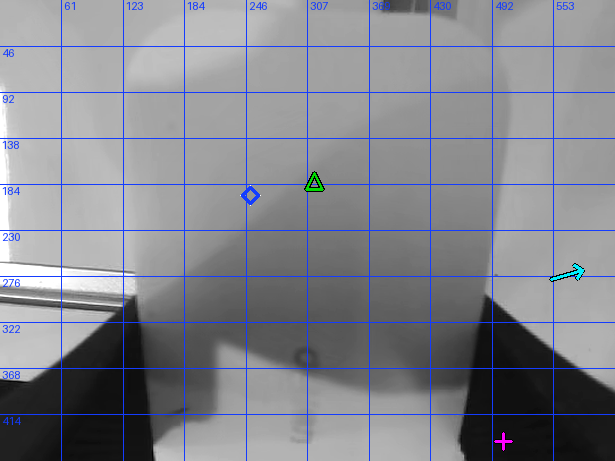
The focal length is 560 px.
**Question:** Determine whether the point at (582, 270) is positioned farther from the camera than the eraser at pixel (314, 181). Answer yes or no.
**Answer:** yes

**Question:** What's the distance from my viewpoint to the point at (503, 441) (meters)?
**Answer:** 0.092 m

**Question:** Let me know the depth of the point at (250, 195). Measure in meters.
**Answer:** 0.092 m

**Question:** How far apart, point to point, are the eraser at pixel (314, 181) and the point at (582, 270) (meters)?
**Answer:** 0.193 m

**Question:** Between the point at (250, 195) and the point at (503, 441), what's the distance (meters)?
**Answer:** 0.057 m

